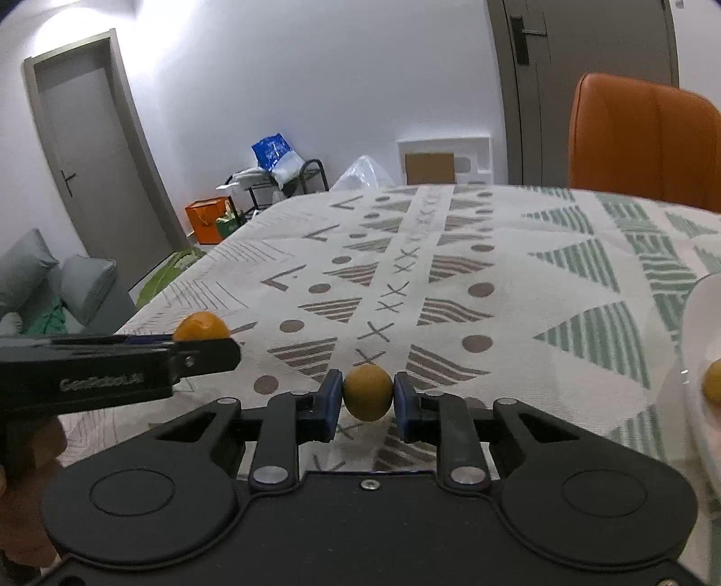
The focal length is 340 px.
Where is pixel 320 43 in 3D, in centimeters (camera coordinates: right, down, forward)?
(-25.6, -130.2, 134.0)

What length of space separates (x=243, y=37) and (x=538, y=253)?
208.0cm

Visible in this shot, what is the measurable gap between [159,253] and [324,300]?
2.719 m

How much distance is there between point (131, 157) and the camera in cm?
195.3

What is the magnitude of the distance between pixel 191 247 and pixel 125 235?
1.895 ft

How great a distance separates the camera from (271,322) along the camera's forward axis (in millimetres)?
245

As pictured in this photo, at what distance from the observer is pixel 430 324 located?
21.3 cm

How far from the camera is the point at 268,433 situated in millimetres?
72

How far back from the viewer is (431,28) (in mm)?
1132

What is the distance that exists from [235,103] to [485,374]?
2.188 m

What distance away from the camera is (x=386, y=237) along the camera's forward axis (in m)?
0.322

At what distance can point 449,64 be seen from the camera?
1.220 metres

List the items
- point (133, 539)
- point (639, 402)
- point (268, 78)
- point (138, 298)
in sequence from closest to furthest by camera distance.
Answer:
point (133, 539) → point (639, 402) → point (268, 78) → point (138, 298)

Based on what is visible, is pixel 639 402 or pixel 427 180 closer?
pixel 639 402

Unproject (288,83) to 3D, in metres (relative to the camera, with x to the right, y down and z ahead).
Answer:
(-0.451, -1.183, 1.544)

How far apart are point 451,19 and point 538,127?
0.632 m

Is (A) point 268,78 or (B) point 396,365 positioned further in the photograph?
(A) point 268,78

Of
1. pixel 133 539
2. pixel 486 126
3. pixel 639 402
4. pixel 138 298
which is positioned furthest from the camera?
pixel 138 298

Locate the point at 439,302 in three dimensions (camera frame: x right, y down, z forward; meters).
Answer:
(0.047, 0.003, 0.228)

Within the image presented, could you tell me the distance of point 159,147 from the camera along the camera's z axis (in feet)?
6.754

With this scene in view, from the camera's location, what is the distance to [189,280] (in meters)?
0.349

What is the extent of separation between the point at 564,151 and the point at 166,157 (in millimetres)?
2696
